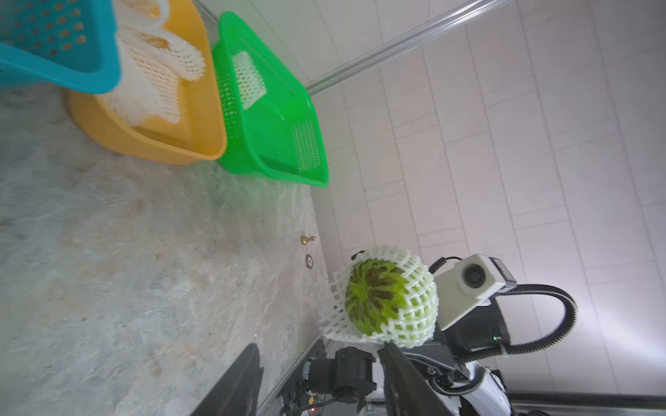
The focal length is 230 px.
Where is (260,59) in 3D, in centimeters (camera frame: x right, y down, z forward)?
(-12.7, -30.0, 46.7)

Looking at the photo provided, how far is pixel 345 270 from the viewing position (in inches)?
8.57

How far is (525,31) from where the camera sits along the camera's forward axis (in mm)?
590

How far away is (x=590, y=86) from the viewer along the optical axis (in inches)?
21.63

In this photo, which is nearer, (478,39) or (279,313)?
(279,313)

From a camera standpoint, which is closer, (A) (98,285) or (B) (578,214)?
(A) (98,285)

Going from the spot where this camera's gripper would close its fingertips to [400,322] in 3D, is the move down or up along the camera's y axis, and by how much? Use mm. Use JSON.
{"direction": "down", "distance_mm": 22}

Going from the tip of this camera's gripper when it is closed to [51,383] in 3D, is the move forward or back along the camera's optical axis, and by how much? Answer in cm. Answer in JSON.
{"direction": "forward", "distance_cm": 9.0}

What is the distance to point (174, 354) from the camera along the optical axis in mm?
278

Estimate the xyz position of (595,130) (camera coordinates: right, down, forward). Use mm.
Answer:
(643, -197, 550)

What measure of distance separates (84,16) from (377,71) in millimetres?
717

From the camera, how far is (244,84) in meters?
0.393

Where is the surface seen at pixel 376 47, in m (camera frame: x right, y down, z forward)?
(0.160, -0.479, 0.695)

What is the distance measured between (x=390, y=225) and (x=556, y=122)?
46.9 centimetres

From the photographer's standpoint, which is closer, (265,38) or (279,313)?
(279,313)

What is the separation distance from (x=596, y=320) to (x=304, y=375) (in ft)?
2.334

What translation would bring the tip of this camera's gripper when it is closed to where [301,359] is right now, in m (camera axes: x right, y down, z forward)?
(-0.047, 0.240, 0.418)

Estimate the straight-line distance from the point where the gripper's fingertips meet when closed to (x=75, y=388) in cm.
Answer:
25.0

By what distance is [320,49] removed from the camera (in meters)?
0.662

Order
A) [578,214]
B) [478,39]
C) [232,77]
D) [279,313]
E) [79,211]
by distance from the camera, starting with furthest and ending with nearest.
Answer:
1. [478,39]
2. [578,214]
3. [279,313]
4. [232,77]
5. [79,211]

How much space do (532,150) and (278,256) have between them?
686 mm

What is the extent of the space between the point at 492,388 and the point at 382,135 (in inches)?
24.61

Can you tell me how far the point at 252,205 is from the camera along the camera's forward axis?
0.471m

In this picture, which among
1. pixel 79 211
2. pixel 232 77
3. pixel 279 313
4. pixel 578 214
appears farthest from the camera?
pixel 578 214

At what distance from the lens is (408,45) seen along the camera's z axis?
2.226ft

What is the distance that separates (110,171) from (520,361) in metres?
0.939

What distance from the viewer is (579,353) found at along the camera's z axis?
0.577 metres
